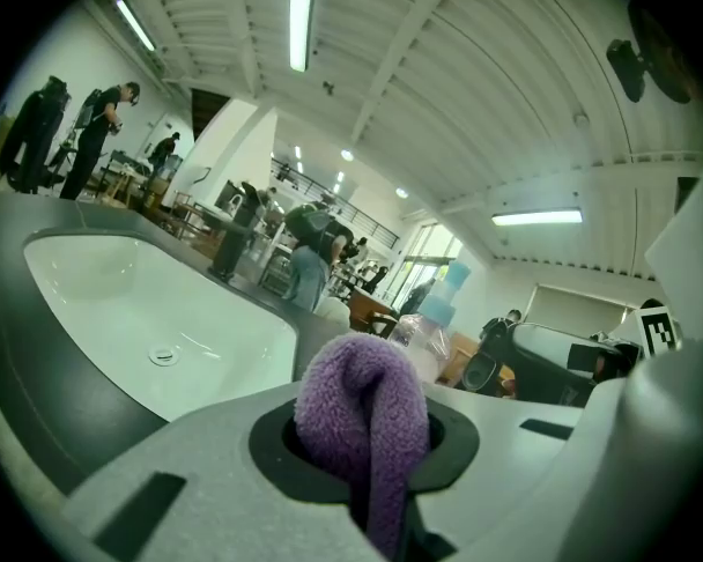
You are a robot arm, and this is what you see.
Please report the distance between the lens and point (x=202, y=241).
Estimated at 2.069 metres.

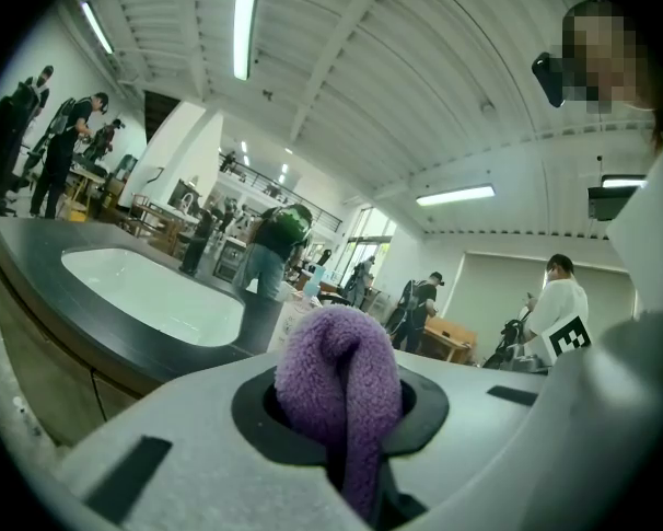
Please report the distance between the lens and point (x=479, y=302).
Estimated at 2.616 metres.

